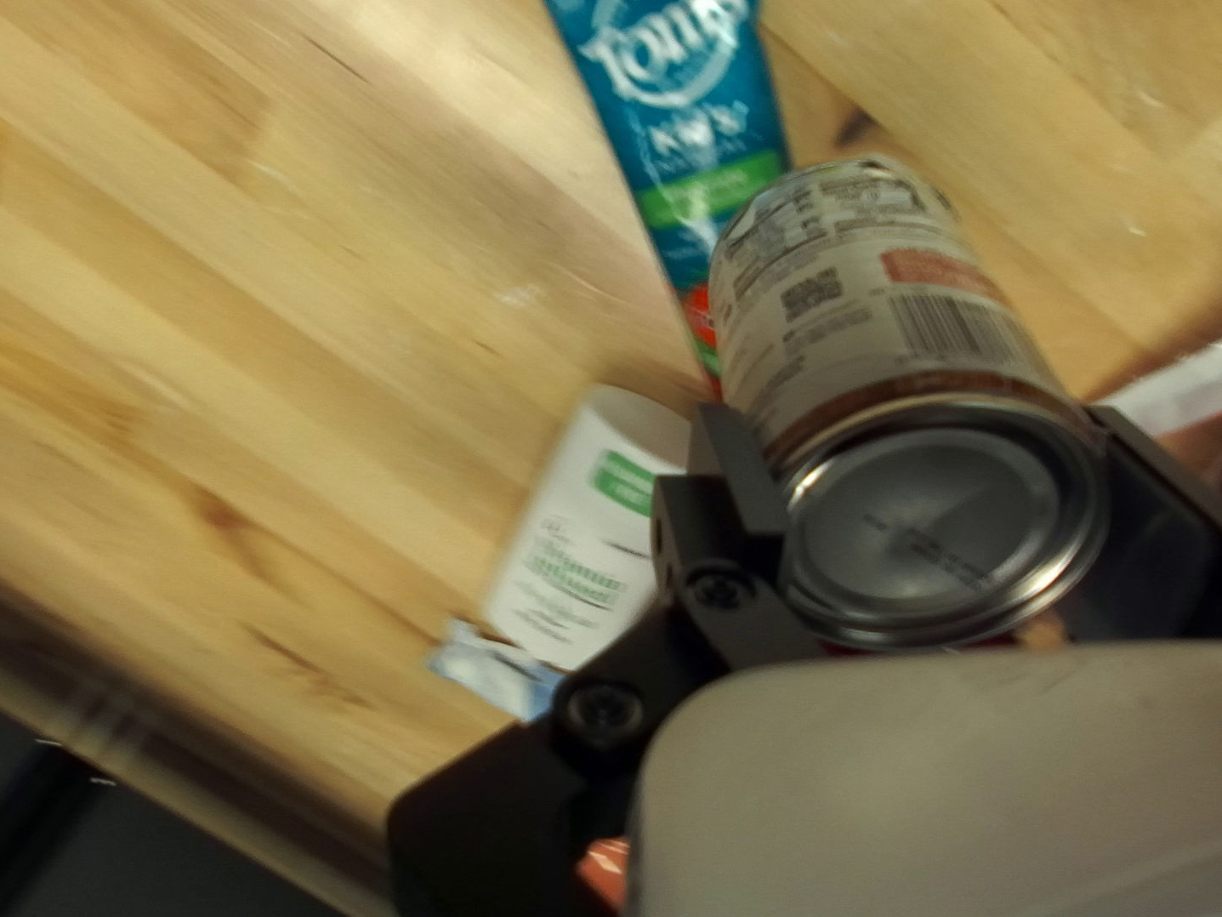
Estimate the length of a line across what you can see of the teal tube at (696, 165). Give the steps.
Physical size ≈ 4.1 cm
Edge pixels: (632, 193), (781, 130)
Size in the image = sqrt((781 - 632)^2 + (193 - 130)^2) = 162 px
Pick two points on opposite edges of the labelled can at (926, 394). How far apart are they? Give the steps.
Physical size ≈ 4.1 cm
Edge pixels: (763, 443), (1043, 360)
Size in the image = sqrt((1043 - 763)^2 + (443 - 360)^2) = 292 px
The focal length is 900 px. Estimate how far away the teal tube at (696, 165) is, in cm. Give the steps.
Distance from the camera = focal length * physical size / size in the image = 900 * 4.1 / 162 = 22.8 cm
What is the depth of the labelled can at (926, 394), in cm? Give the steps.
Distance from the camera = focal length * physical size / size in the image = 900 * 4.1 / 292 = 12.6 cm
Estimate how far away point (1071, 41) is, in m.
0.220
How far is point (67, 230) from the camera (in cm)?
33.3
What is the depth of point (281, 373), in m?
0.347
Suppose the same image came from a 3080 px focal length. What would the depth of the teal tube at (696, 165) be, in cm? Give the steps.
Distance from the camera = focal length * physical size / size in the image = 3080 * 4.1 / 162 = 78.0 cm
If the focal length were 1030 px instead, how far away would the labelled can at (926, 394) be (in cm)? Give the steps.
Distance from the camera = focal length * physical size / size in the image = 1030 * 4.1 / 292 = 14.5 cm
